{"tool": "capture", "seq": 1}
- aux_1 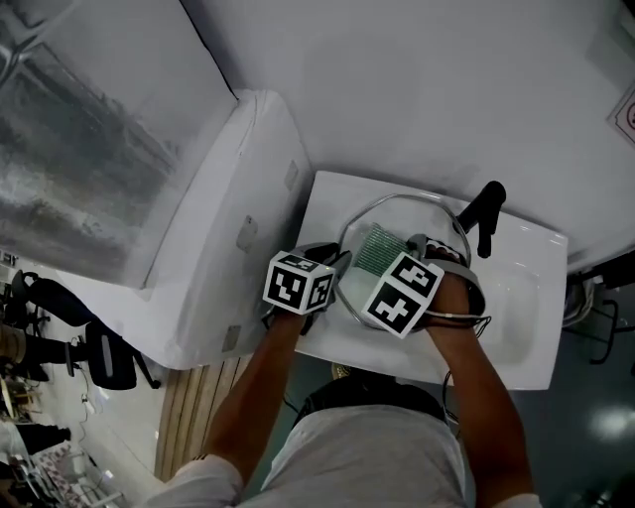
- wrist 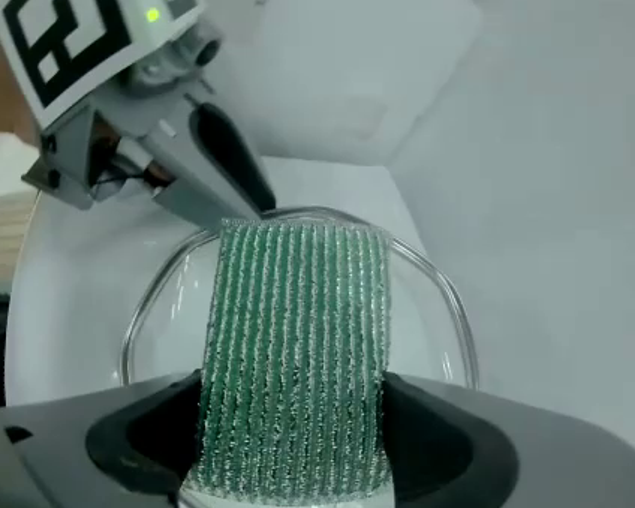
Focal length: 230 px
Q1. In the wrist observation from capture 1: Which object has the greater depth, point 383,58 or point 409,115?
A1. Point 409,115

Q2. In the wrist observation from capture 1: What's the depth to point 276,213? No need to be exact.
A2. 7 in

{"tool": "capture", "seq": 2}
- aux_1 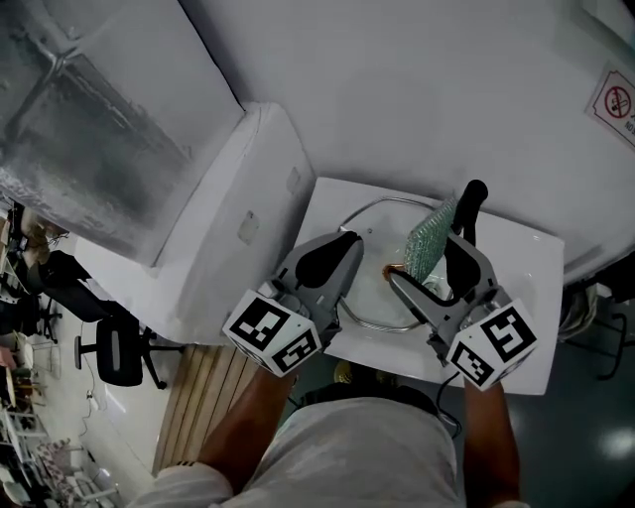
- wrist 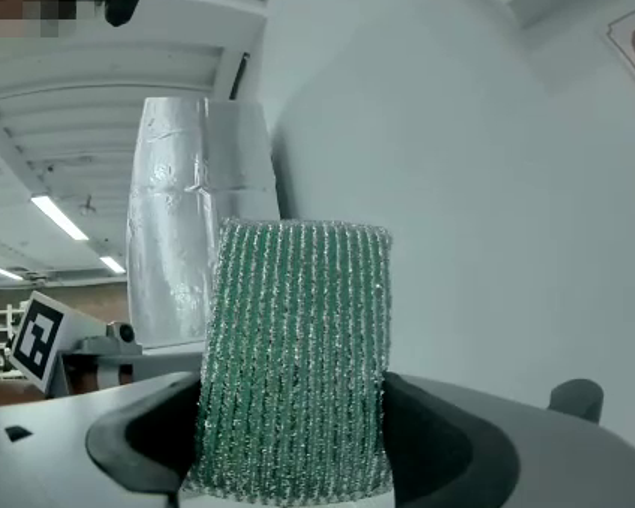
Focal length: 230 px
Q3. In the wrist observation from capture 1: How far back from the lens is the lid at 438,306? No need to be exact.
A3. 9 in

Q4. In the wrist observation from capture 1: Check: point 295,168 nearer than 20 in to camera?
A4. Yes

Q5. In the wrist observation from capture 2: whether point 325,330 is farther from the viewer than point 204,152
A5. No

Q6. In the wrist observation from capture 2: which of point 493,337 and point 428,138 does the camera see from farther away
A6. Point 428,138

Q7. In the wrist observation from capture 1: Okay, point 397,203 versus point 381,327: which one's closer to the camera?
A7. Point 381,327

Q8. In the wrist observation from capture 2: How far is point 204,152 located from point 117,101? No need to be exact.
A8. 61 in

